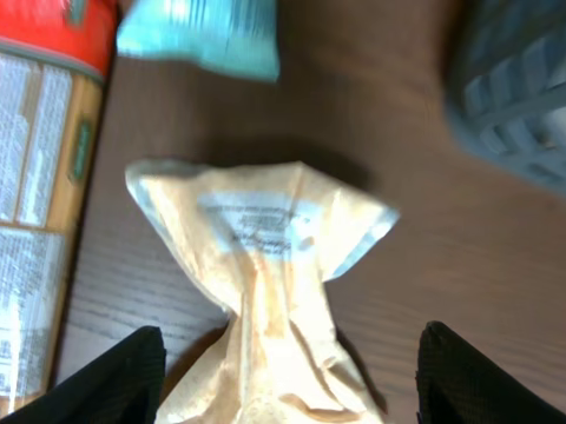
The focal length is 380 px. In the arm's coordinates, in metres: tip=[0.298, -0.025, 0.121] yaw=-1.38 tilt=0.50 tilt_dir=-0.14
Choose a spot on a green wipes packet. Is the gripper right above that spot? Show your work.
Green wipes packet: pixel (216, 33)
Where the gripper would land: (238, 281)
Gap right in the picture ≈ -0.013 m
Gap up in the picture ≈ 0.128 m
Picture right, in the arm's axes = (cos(yaw), sin(yaw)) = (cos(-1.38), sin(-1.38)) = (0.190, -0.982)
Picture up, in the arm's axes = (-sin(yaw), cos(yaw)) = (0.982, 0.190)
Move = gap right · picture right + gap up · picture up = -0.013 · (0.190, -0.982) + 0.128 · (0.982, 0.190) = (0.123, 0.037) m
Target = tip + move = (0.298, -0.025) + (0.123, 0.037) = (0.421, 0.012) m
Length of the move = √(0.123² + 0.037²) = 0.128 m
Lined up (within 0.02 m)? 0.128 ≥ 0.02, so no
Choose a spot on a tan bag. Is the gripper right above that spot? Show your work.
Tan bag: pixel (268, 229)
Where the gripper would land: (238, 281)
Gap right in the picture ≈ 0.013 m
Gap up in the picture ≈ 0.027 m
Picture right, in the arm's axes = (cos(yaw), sin(yaw)) = (cos(-1.38), sin(-1.38)) = (0.190, -0.982)
Picture up, in the arm's axes = (-sin(yaw), cos(yaw)) = (0.982, 0.190)
Move = gap right · picture right + gap up · picture up = 0.013 · (0.190, -0.982) + 0.027 · (0.982, 0.190) = (0.029, -0.008) m
Target = tip + move = (0.298, -0.025) + (0.029, -0.008) = (0.327, -0.033) m
Length of the move = √(0.029² + (-0.008)²) = 0.030 m
Lined up (within 0.02 m)? 0.030 ≥ 0.02, so no
